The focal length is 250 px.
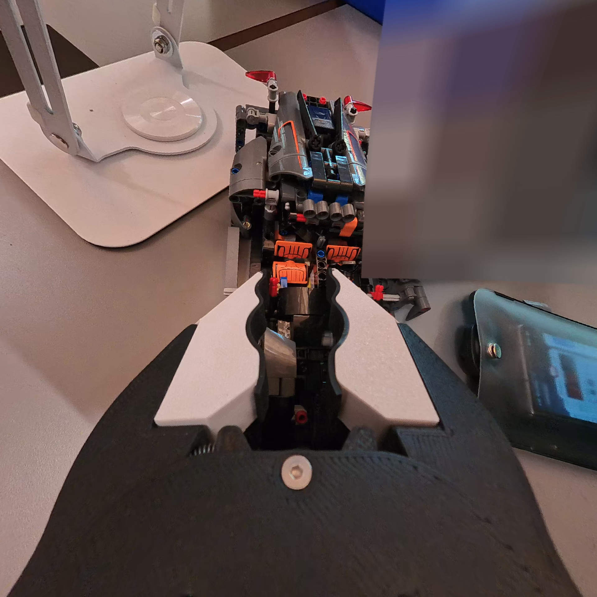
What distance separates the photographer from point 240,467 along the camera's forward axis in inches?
1.96

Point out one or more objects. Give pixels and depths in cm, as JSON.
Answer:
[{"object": "Lego car model", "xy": [303, 181], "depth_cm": 15.3}, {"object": "phone", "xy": [542, 371], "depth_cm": 18.0}, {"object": "tabletop", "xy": [97, 323], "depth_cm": 15.3}]

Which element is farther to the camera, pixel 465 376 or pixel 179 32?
pixel 179 32

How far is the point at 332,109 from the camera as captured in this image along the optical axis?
18.9cm

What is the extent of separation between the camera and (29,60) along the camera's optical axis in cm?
12.6

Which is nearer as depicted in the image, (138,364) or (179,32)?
(138,364)

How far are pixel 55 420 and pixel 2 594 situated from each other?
0.067 m

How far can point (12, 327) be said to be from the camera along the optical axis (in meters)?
0.144

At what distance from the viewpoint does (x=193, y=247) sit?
184 mm

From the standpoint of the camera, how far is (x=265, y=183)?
15.8 centimetres

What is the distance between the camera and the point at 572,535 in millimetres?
160

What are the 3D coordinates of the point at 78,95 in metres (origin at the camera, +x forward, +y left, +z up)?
(0.209, 0.184, 0.169)

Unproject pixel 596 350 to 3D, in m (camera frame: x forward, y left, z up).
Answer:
(0.199, -0.237, -0.041)

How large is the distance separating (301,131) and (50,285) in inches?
7.33

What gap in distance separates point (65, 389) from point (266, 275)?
129mm

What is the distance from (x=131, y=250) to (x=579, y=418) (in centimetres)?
33.1

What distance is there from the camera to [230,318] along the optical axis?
0.096m

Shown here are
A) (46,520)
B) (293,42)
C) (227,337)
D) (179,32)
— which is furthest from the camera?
(293,42)
